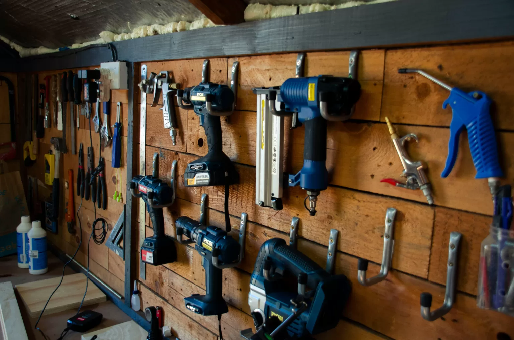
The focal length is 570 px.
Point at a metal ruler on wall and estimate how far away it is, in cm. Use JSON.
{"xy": [142, 169], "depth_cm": 156.9}
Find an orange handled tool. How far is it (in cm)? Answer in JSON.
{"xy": [70, 205], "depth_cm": 198.5}
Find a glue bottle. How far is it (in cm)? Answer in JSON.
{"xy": [37, 249], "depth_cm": 191.9}
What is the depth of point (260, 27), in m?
1.198
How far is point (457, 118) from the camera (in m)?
0.967
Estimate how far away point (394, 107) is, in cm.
104.3
